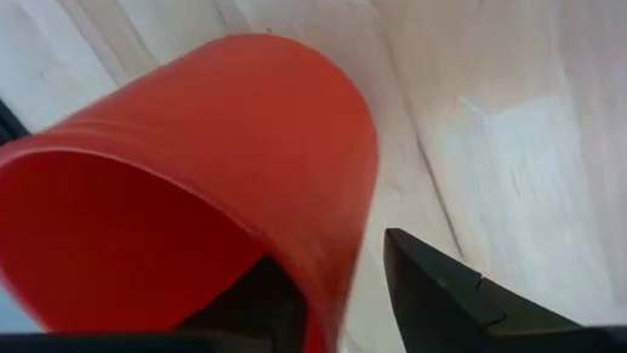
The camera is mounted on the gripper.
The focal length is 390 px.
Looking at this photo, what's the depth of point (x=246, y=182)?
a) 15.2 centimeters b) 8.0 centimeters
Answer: b)
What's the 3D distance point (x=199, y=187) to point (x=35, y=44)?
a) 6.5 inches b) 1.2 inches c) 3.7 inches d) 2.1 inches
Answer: a)
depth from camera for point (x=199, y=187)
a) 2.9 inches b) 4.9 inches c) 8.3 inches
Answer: a)
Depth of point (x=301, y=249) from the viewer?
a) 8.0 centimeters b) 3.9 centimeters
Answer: a)
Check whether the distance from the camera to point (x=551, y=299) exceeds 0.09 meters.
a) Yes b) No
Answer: a)
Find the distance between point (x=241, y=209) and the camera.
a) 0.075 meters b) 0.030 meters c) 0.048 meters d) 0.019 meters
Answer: a)
